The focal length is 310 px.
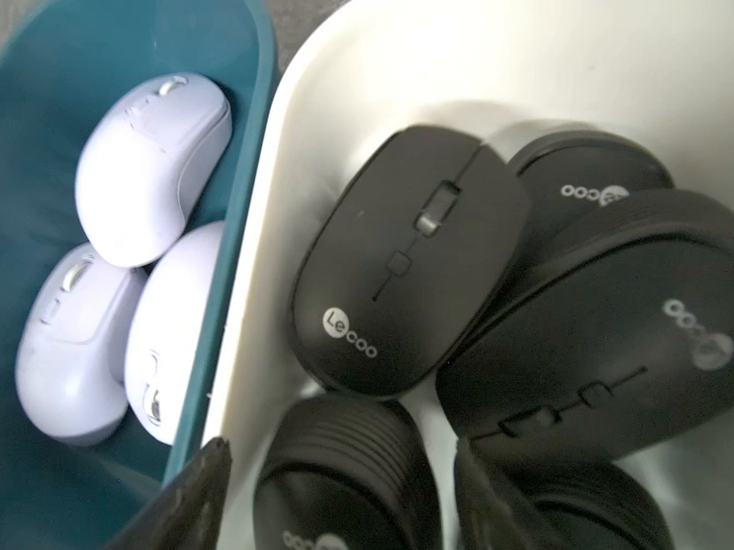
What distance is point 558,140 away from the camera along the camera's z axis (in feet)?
0.407

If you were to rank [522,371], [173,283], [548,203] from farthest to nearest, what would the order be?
[173,283]
[548,203]
[522,371]

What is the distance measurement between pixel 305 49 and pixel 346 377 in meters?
0.102

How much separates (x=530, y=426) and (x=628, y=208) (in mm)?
64

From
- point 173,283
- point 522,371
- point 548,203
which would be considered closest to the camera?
point 522,371

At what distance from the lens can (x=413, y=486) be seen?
93 millimetres

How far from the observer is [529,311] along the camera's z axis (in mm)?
90

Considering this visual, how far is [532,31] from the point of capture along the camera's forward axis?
0.104 m

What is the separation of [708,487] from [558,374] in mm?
66

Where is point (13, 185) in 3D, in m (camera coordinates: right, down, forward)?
(-0.190, -0.045, 0.153)

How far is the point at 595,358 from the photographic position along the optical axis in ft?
0.279

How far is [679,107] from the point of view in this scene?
109mm

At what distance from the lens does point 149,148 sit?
14.3 cm

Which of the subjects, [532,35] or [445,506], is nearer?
[532,35]

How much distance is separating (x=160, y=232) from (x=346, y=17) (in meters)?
0.127

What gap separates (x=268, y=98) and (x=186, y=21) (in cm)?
8.0

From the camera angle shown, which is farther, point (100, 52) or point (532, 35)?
point (100, 52)

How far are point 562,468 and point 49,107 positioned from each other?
283 millimetres

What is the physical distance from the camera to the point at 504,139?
14.3 centimetres

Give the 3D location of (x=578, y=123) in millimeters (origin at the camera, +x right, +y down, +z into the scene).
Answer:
(83, -56, 128)

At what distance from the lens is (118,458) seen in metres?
0.169

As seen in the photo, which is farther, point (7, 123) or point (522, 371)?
point (7, 123)

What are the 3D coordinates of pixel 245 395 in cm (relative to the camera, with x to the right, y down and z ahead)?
(-4.1, 3.8, 10.1)
